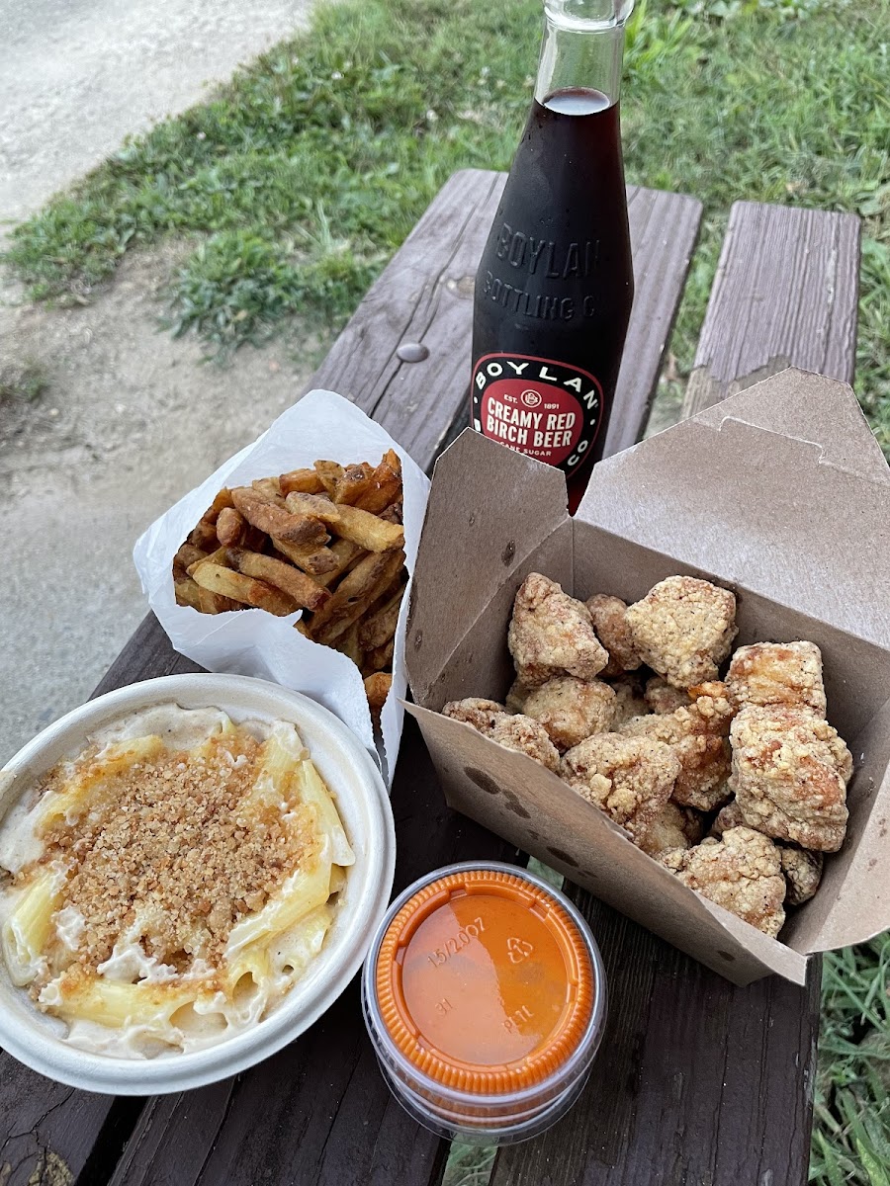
Based on this photo, what's the distance between the paper bag of fries seen at column 301, row 565 and the breaded chicken piece seen at column 790, row 775?
A: 8.9 centimeters
B: 17.7 centimeters
B
Camera distance of the french fry seen at column 349, row 522?
A: 47.4 centimeters
B: 178.6 centimeters
C: 92.0 centimeters
A
I'd like to know the width of the plastic sauce cup seen at column 483, row 1002.
A: 1.2 centimeters
B: 4.2 centimeters
C: 2.2 centimeters
D: 8.0 centimeters
D
How wide is the french fry seen at column 349, row 522, for grasping purposes?
1.1 centimeters
Measured side to side, is the paper bag of fries seen at column 301, row 565 larger than 6 centimeters?
A: Yes
B: No
A
How wide should I open the fingers to get around the breaded chicken piece seen at column 790, row 775?
A: 3.7 centimeters
B: 11.7 centimeters
C: 6.6 centimeters
A
